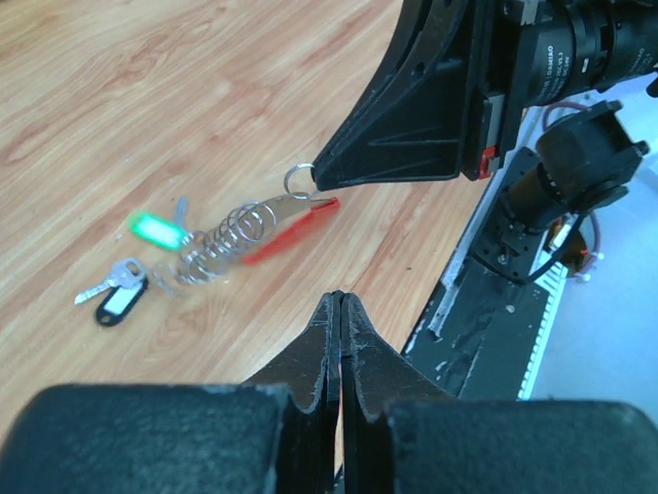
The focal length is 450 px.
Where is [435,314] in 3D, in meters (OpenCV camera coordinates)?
(0.103, 0.065, 0.425)

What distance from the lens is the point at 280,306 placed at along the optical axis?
1.254 feet

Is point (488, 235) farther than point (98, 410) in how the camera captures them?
Yes

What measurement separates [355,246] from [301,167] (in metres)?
0.096

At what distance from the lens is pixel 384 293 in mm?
419

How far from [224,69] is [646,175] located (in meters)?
0.613

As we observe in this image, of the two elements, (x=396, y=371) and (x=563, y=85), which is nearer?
(x=396, y=371)

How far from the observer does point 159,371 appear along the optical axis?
0.332 meters

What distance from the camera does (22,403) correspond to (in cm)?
29.8

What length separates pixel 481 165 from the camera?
0.777 ft

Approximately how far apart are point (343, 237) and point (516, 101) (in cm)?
23.9

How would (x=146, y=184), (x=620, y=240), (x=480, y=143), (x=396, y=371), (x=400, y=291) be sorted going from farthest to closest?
(x=620, y=240)
(x=400, y=291)
(x=146, y=184)
(x=480, y=143)
(x=396, y=371)

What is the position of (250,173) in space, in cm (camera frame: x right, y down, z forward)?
(-7.5, -7.0, 42.9)

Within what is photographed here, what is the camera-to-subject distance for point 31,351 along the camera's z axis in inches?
12.27

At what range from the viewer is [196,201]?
0.399m

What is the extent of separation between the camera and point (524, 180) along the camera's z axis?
0.475m

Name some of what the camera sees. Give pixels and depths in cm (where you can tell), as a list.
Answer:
- keyring (299, 180)
- green tag (154, 230): 37.1 cm
- black-tagged key (116, 296): 34.1 cm
- red-headed key (291, 233): 41.5 cm

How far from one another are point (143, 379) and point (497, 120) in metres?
0.291
